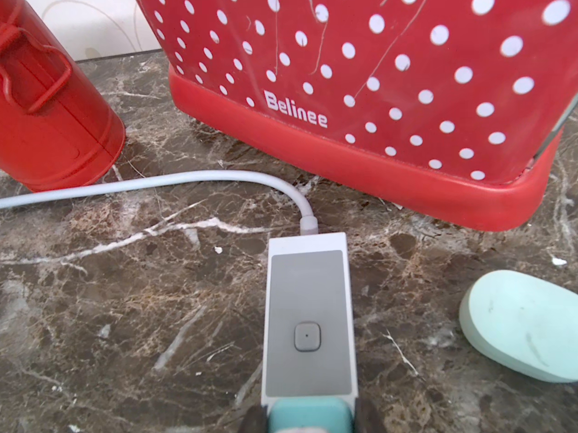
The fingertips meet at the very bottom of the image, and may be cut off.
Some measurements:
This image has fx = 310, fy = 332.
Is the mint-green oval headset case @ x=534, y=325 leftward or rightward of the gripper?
right
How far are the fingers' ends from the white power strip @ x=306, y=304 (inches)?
roughly 2.4 inches
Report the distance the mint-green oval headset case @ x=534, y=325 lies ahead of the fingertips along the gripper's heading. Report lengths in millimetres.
roughly 48 millimetres
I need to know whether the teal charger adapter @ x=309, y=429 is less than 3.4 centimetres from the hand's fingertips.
yes
